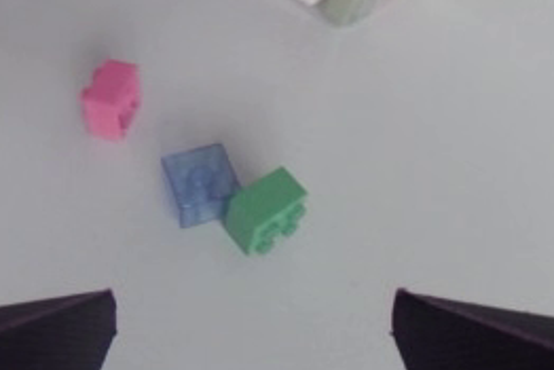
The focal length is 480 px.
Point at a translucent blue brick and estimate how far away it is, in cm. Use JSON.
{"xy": [201, 178], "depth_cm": 22.9}
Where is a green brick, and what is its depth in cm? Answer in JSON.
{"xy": [352, 1], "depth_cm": 30.9}
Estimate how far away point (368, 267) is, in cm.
24.1
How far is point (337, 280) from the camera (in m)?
0.235
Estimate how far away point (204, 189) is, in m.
0.226
